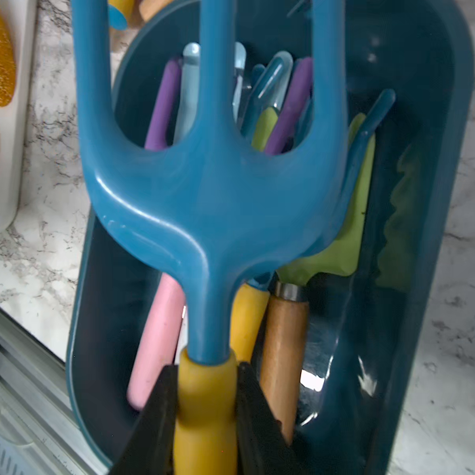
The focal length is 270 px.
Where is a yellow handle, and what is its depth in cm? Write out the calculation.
Pixel: (205, 449)
Opposite edges: (177, 412), (234, 412)
Size in the image = 234 - 177 = 57 px
Physical size ≈ 1.6 cm
Depth = focal length × physical size / size in the image = 270 × 1.6 / 57 = 7.6 cm
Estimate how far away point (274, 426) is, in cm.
6.5
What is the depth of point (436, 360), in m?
0.144
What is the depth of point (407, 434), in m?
0.148
